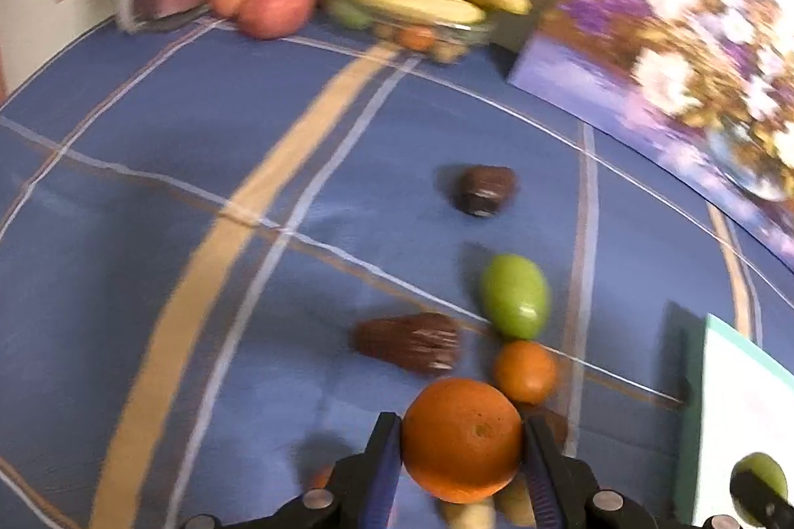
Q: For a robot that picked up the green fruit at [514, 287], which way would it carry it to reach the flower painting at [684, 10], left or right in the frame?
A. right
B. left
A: A. right
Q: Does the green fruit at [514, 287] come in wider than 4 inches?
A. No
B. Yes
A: A. No
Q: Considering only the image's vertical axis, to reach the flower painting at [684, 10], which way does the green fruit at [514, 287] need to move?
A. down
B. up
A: B. up
